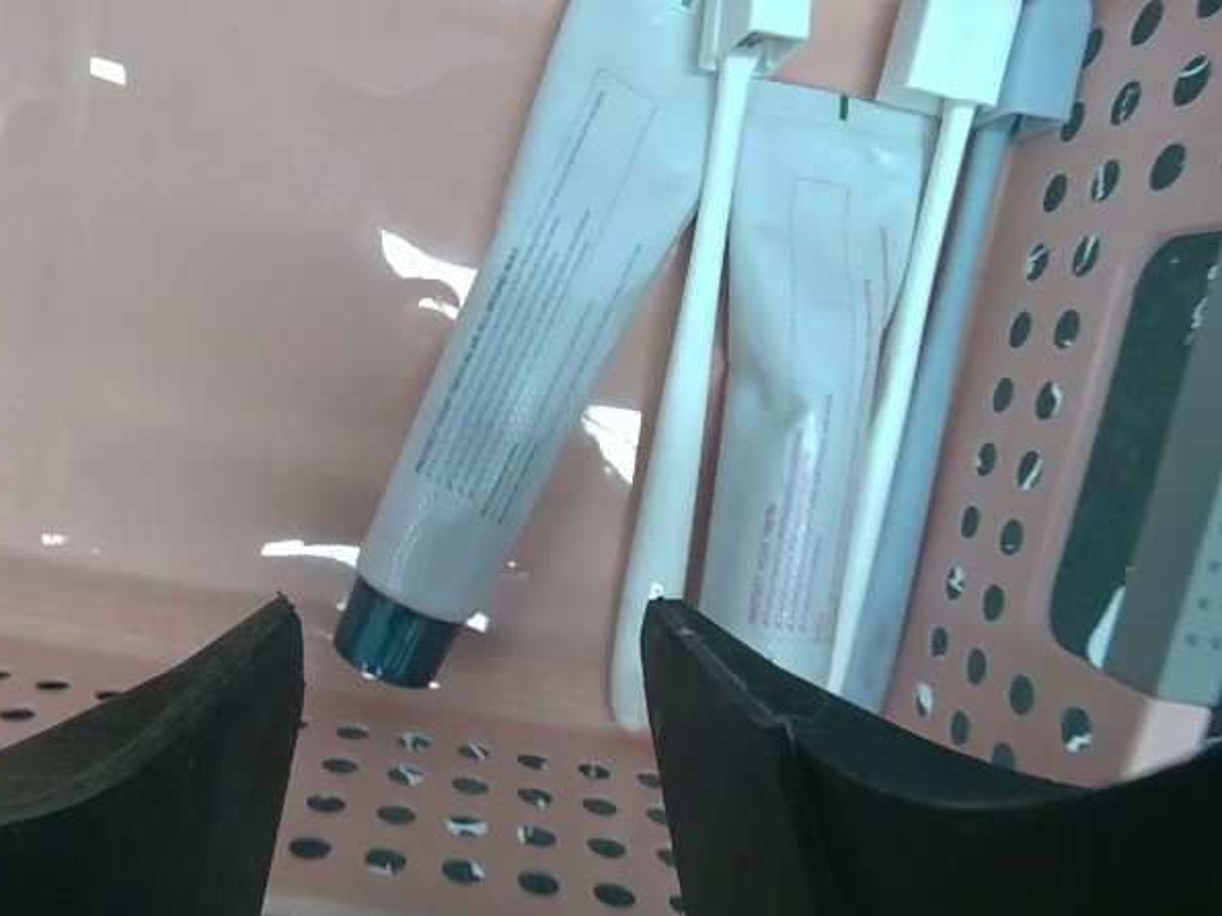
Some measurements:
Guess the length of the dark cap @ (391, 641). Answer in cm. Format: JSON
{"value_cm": 2.6}

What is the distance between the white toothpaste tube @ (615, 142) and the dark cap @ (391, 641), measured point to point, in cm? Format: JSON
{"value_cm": 12.3}

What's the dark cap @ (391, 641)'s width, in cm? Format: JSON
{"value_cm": 1.8}

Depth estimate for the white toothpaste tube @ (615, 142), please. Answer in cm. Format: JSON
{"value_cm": 19.8}

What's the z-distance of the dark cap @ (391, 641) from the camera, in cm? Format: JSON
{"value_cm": 20.5}

